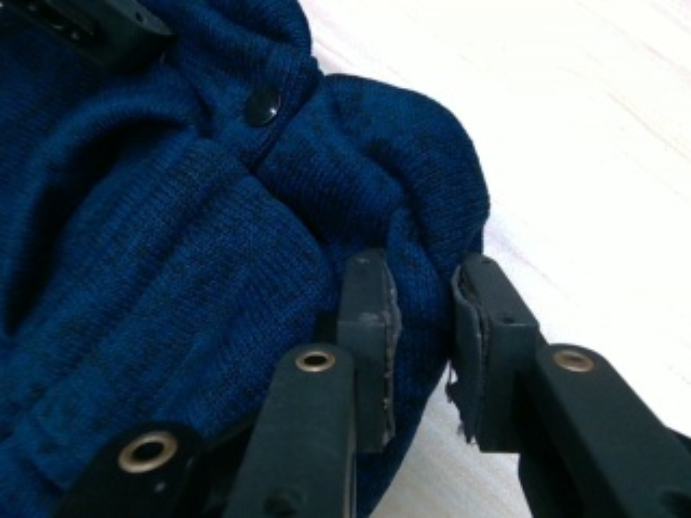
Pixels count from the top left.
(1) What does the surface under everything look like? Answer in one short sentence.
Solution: It is a pale, whitish surface with faint streaks like wood grain.
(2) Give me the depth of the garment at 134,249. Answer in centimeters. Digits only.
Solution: 10.4
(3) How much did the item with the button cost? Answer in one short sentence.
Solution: The photo doesn't show its price, so I can't tell.
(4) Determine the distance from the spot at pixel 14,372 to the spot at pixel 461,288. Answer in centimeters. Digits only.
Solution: 11.2
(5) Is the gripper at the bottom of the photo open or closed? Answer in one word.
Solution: Open
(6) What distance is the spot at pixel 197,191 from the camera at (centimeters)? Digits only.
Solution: 10.3
